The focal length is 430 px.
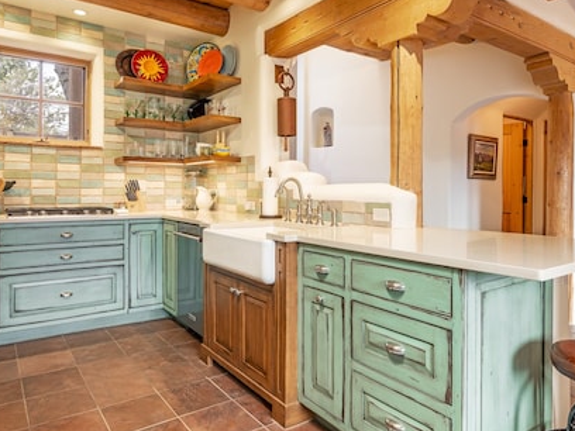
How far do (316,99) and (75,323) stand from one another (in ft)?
11.2

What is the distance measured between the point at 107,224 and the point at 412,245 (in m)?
2.42

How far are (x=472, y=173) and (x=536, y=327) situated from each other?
12.1 ft

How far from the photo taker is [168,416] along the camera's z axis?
2094 millimetres

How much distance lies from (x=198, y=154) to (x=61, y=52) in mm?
1421

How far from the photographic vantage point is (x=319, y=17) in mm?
2853

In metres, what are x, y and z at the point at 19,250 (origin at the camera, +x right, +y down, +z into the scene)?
(-1.83, 0.23, 2.92)

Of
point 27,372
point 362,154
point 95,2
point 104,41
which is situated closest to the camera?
point 27,372

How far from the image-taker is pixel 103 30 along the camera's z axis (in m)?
3.70

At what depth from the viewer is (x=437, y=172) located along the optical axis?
4.66 metres

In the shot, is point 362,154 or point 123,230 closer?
point 123,230

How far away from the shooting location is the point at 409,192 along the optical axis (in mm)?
2471

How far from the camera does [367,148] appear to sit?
4.46 meters

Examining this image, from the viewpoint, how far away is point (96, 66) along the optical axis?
3706 mm

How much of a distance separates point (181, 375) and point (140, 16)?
277cm

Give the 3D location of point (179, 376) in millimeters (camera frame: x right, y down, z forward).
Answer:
(-620, 917, 2519)

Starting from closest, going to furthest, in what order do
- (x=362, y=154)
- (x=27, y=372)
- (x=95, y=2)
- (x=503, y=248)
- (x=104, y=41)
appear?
(x=503, y=248) < (x=27, y=372) < (x=95, y=2) < (x=104, y=41) < (x=362, y=154)

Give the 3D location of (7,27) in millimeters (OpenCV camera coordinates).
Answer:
(-2216, -1491, 3298)

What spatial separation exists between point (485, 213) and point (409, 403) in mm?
4300

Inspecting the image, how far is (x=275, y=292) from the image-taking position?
205cm

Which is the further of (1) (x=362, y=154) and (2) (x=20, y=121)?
(1) (x=362, y=154)

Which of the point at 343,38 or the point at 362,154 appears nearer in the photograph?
the point at 343,38

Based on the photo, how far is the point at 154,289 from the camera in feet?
11.5
